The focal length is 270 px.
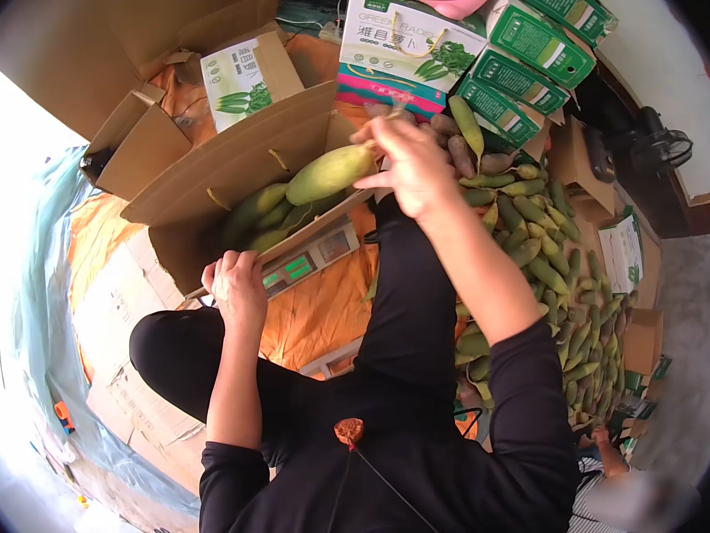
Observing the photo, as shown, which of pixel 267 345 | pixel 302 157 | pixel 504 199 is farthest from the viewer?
pixel 504 199

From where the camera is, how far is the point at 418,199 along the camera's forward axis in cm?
25.5

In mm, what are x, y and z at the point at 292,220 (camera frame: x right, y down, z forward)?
(-138, -100, 582)

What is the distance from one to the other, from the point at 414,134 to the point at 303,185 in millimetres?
188

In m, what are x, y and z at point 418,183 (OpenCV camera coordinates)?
(0.060, -0.077, 0.242)

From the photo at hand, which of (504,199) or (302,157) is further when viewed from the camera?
(504,199)

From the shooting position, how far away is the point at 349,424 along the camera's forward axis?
290 millimetres

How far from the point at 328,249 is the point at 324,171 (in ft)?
1.278

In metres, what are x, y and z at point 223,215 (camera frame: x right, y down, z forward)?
(-0.265, -0.104, 0.499)

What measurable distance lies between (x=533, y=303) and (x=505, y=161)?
0.696 m

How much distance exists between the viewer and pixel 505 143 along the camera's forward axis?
0.791 m

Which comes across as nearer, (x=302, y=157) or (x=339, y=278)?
(x=302, y=157)

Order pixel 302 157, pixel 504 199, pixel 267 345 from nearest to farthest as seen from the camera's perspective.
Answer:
1. pixel 302 157
2. pixel 267 345
3. pixel 504 199

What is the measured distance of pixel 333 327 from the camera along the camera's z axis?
0.754 metres

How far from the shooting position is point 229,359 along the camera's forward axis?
31.8 cm

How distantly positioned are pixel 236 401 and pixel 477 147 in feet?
2.824

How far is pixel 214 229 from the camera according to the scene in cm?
48.5

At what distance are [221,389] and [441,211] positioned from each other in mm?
341

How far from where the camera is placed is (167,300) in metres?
0.671

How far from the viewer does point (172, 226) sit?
38.8 centimetres

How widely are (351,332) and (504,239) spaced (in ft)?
1.887

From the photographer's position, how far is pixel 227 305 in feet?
1.084
